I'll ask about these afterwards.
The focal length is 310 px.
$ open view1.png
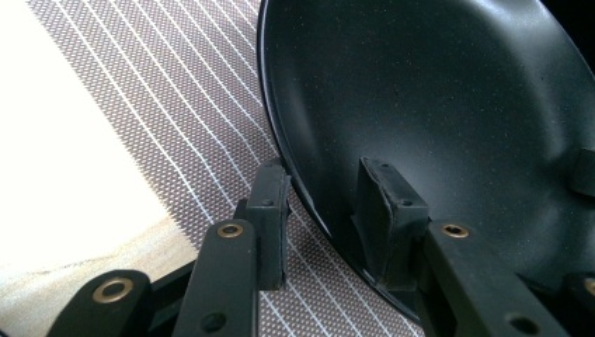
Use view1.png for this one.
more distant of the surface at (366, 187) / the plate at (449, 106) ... the plate at (449, 106)
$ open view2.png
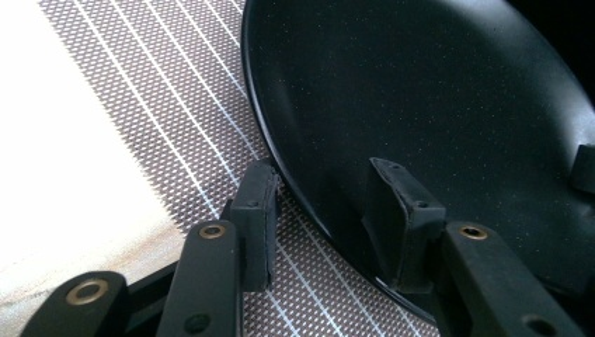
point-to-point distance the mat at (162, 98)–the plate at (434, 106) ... 133 millimeters
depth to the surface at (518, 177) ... 162 millimeters
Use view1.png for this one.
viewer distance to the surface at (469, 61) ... 177 millimeters
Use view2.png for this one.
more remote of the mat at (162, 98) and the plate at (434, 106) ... the plate
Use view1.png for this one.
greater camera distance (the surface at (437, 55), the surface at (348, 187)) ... the surface at (437, 55)
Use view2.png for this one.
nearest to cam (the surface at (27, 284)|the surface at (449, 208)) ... the surface at (27, 284)
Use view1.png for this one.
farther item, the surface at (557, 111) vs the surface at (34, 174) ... the surface at (557, 111)
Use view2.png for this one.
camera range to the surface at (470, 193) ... 142 millimeters
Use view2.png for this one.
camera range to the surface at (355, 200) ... 109 millimeters
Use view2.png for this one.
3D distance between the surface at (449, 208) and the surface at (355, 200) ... 51 millimeters
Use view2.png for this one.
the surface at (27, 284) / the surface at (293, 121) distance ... 93 millimeters
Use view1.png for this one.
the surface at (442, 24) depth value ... 176 millimeters
